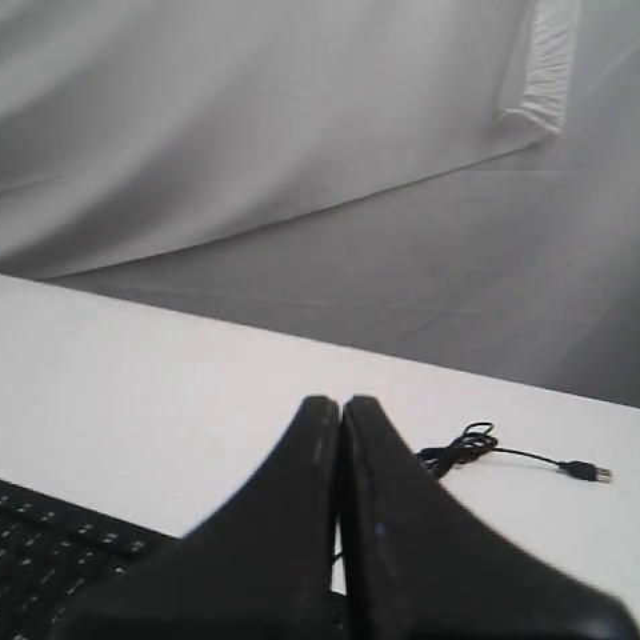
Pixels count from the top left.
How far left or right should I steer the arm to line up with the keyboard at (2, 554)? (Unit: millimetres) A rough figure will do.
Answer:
left: 189
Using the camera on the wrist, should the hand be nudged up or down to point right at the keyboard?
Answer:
down
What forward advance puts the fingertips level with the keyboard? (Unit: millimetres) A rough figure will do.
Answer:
207
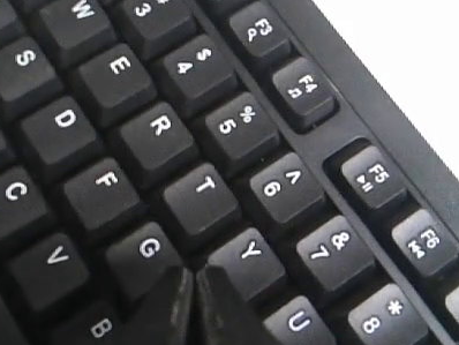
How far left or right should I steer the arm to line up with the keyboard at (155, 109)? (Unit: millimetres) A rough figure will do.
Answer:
left: 9
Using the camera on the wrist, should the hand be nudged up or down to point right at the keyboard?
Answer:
up
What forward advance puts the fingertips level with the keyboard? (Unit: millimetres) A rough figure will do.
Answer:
36
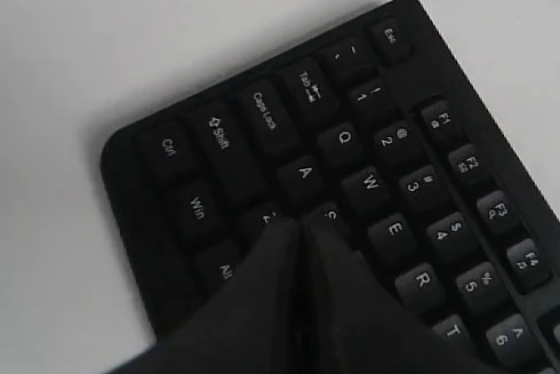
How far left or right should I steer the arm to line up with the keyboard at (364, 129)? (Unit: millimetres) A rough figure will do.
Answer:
right: 26
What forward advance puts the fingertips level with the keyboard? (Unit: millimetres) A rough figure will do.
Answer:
95
